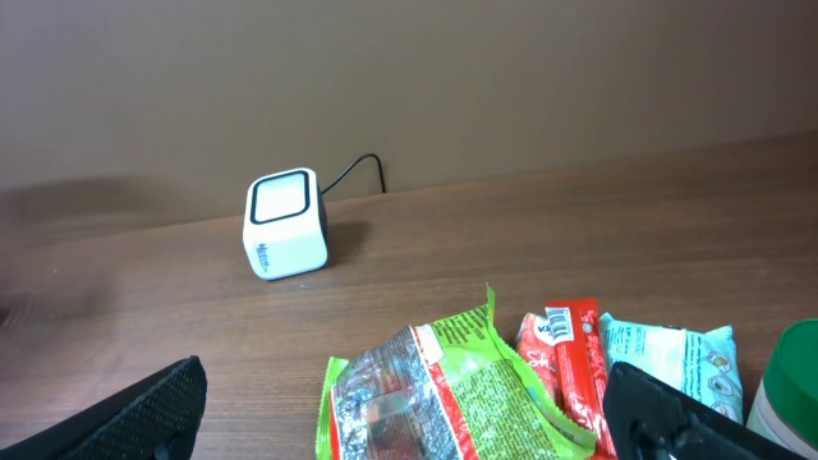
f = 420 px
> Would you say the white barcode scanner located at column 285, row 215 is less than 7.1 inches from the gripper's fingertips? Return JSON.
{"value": false}
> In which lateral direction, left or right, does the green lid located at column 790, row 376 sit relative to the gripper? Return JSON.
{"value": "right"}
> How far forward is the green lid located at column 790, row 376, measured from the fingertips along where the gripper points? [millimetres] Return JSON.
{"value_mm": 54}
